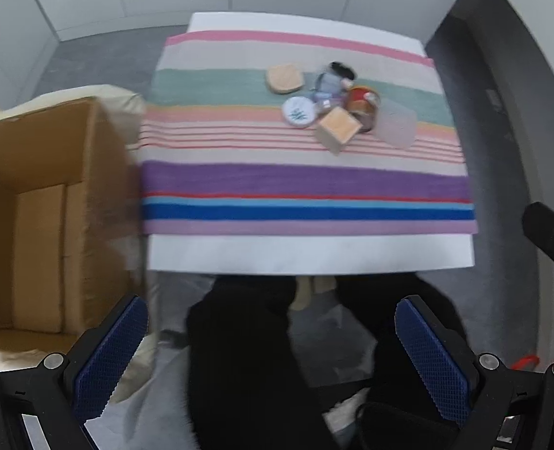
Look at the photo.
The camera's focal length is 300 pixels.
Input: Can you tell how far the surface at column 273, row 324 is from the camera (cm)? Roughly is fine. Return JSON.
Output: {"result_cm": 36}
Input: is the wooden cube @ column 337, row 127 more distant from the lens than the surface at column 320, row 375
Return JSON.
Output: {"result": false}
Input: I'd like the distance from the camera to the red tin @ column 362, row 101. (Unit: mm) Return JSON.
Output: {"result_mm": 440}
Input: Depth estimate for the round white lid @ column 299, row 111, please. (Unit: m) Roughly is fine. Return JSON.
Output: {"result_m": 0.46}
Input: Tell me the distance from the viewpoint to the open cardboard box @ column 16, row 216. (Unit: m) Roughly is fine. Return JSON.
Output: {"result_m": 0.41}
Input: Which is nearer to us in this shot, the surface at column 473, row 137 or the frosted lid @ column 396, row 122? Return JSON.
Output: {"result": "frosted lid @ column 396, row 122"}
